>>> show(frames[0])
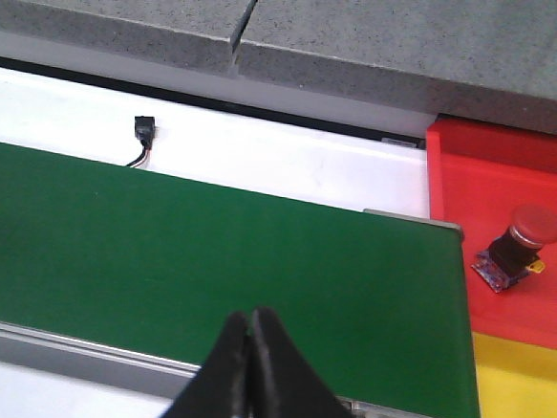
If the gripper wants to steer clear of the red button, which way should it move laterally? Left.
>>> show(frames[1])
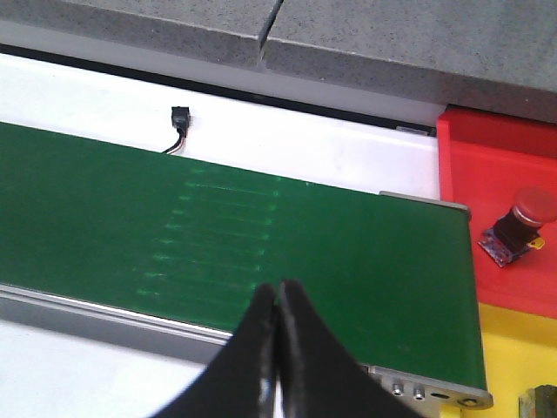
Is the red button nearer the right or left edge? Right.
